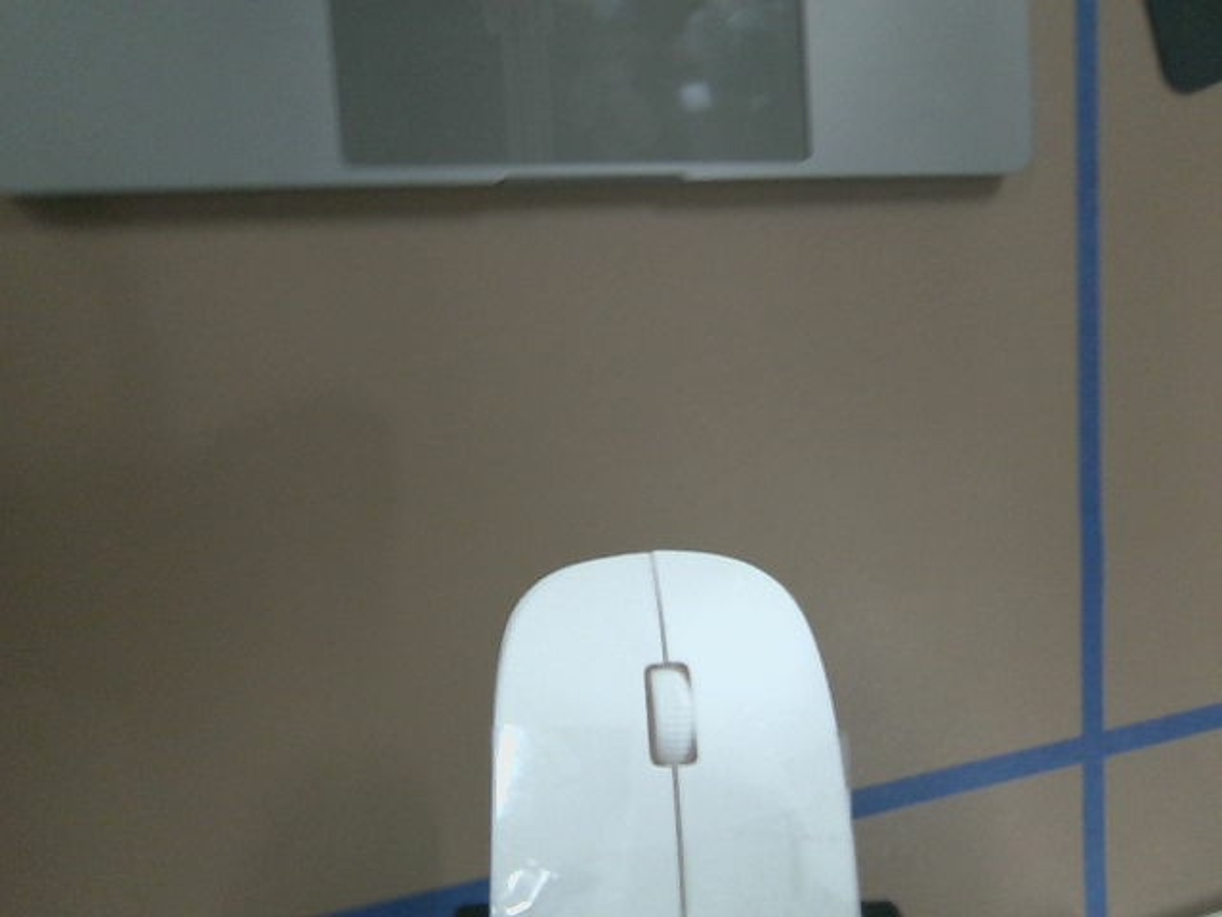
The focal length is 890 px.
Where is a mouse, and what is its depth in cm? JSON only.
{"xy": [669, 763], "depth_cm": 11.3}
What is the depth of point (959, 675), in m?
0.307
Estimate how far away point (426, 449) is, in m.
0.249
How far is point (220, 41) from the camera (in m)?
0.226
